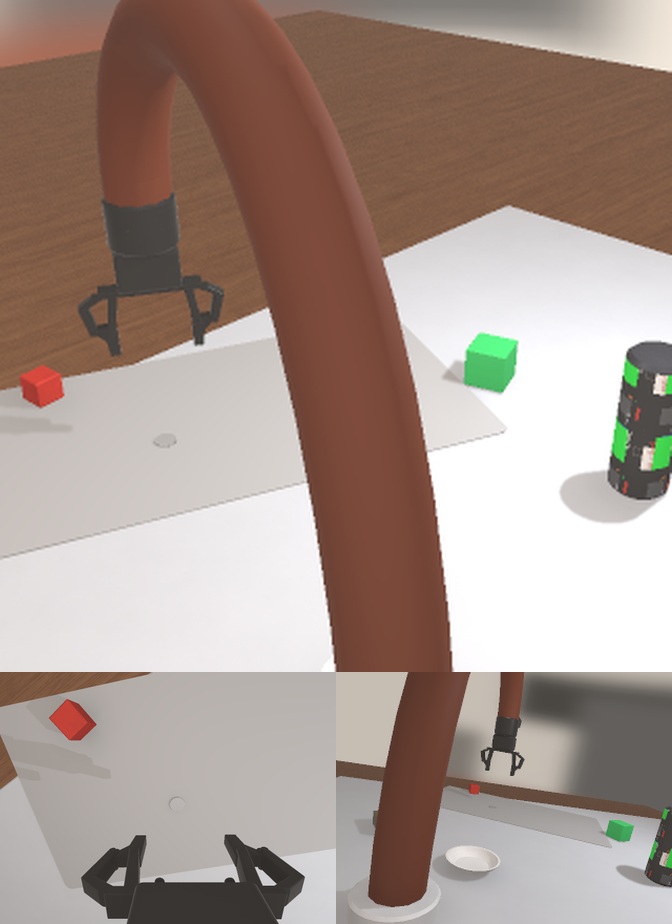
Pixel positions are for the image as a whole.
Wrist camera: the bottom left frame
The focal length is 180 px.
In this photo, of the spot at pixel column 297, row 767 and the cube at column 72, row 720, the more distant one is the spot at pixel column 297, row 767.
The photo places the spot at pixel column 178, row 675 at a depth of 21 centimetres.
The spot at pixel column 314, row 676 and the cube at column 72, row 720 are 27 centimetres apart.
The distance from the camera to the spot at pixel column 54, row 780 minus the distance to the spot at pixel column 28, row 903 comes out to -6 centimetres.
